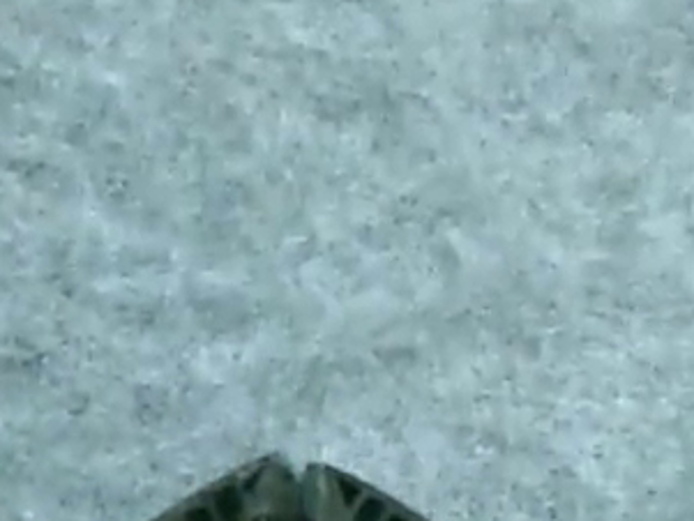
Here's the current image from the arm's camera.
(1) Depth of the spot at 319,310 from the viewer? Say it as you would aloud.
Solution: one hundred fifty-five millimetres
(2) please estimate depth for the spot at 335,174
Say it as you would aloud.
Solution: one hundred sixty-three millimetres
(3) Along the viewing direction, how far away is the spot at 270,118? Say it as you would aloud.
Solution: one hundred sixty-six millimetres
